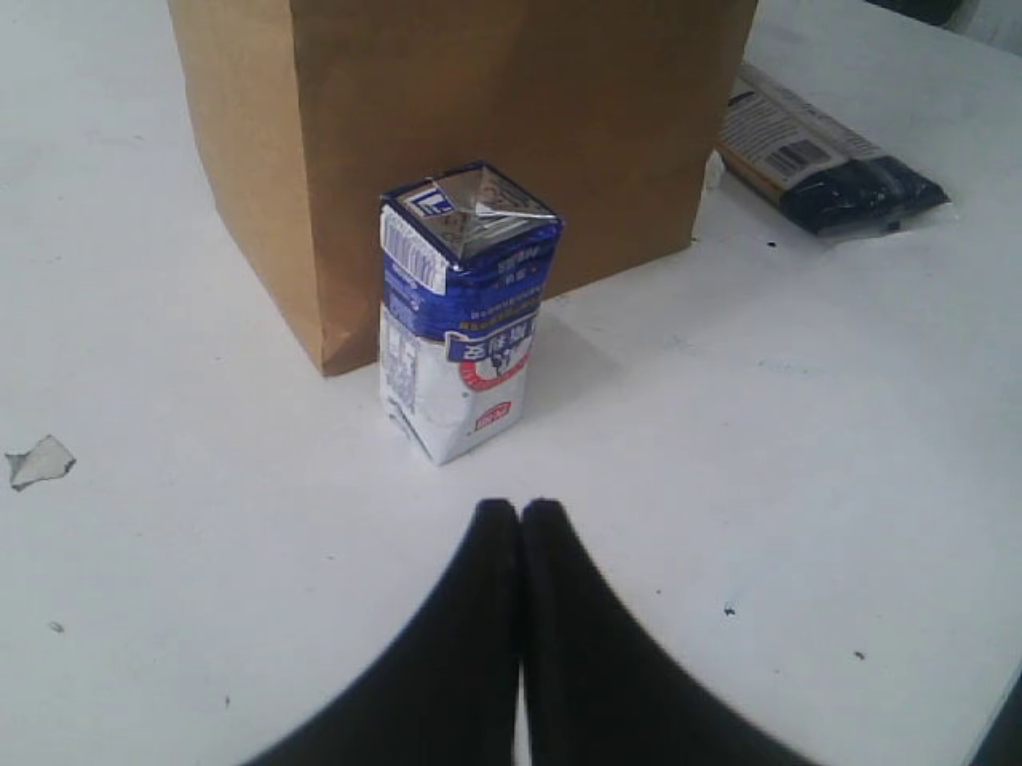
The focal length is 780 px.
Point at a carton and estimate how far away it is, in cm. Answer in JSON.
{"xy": [462, 310], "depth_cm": 24.5}
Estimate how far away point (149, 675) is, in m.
0.23
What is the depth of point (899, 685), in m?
0.25
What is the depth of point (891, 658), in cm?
25.6
